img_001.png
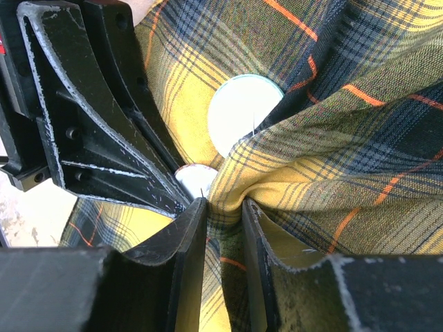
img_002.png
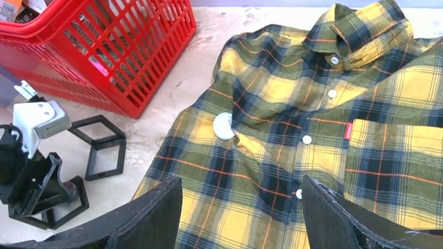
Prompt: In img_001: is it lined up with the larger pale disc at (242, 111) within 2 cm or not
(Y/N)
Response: N

